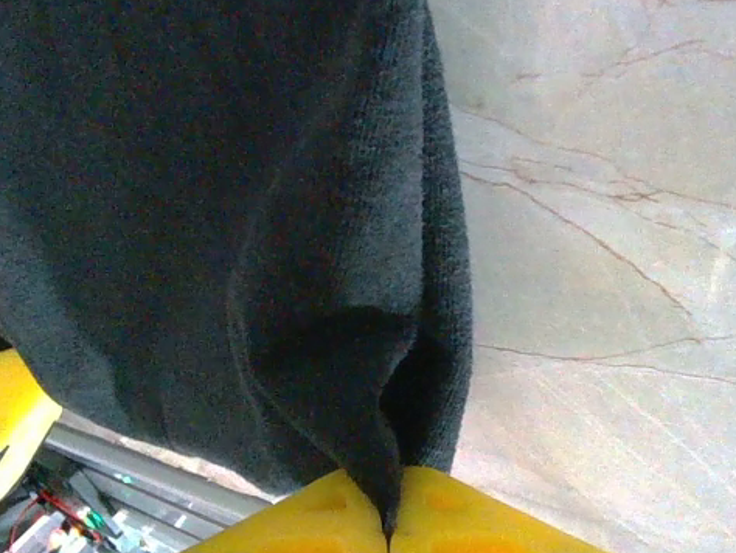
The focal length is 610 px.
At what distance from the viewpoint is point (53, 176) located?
14.1 centimetres

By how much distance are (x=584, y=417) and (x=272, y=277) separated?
0.061 metres

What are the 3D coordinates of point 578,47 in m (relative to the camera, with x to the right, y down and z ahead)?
(0.025, -0.027, 0.072)

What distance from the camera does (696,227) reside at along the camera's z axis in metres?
0.077

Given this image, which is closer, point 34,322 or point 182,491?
point 34,322

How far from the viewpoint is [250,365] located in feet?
0.362

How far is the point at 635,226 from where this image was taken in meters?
0.082

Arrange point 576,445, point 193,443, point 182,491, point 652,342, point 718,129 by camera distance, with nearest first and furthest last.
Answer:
1. point 718,129
2. point 652,342
3. point 576,445
4. point 193,443
5. point 182,491

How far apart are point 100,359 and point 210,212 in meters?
0.092

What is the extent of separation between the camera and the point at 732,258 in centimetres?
7.7

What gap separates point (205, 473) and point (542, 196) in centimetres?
22.1

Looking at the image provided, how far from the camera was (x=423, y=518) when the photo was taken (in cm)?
7.4

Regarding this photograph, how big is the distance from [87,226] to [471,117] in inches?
4.01

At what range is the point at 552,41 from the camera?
73mm

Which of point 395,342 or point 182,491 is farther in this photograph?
point 182,491

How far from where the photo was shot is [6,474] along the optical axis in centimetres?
22.5

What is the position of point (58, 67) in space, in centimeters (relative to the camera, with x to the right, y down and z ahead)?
(-6.0, -4.0, 11.7)

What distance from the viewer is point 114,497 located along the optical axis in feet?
1.241

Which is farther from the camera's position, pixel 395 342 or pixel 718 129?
pixel 395 342

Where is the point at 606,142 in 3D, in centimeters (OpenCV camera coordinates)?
(3.0, -1.7, 7.7)

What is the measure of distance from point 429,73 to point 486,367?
58 mm

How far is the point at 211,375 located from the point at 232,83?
79mm

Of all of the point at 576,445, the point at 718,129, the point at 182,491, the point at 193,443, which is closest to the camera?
the point at 718,129
